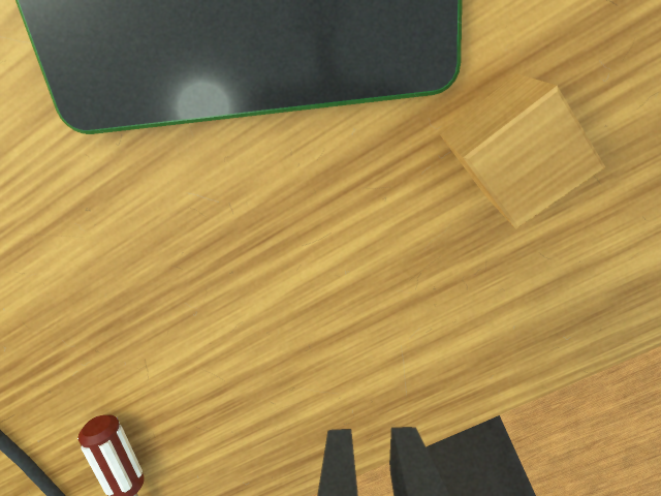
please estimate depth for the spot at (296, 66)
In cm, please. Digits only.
16.8

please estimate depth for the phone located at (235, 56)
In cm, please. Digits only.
16.6

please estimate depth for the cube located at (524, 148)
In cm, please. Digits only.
15.6

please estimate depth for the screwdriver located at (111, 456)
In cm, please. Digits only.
24.2

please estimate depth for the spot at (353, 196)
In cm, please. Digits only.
20.1

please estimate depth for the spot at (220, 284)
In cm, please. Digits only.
21.9

